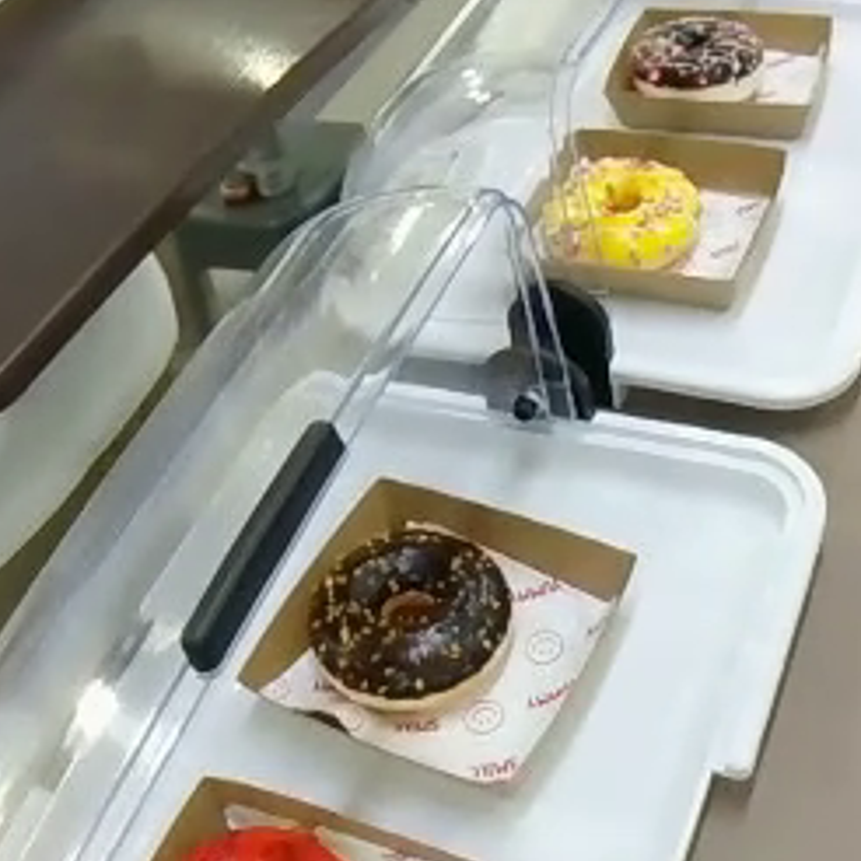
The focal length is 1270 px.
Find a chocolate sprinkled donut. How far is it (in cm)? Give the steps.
Pixel: (414, 610)
Opposite edges: (320, 666), (501, 575)
Size in the image = √((501 - 320)² + (666 - 575)²) = 203 px
Real size ≈ 9.2 cm
Depth = focal length · real size / size in the image = 1270 · 9.2 / 203 = 57.6 cm
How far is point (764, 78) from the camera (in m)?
0.846
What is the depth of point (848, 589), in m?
0.589
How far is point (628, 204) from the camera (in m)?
0.739
